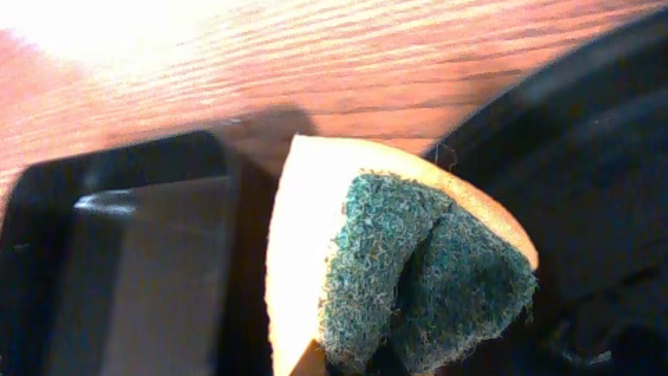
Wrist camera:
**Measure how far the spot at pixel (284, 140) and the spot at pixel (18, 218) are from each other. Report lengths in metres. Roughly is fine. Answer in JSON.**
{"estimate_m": 0.17}

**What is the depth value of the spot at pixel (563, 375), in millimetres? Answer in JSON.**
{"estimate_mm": 126}

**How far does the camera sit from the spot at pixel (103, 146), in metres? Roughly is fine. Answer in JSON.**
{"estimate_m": 0.30}

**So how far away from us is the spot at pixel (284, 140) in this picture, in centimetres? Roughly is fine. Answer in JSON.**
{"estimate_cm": 21}

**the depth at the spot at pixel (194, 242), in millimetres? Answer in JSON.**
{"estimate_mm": 228}

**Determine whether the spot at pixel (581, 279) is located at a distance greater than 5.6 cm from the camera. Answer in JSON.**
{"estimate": true}

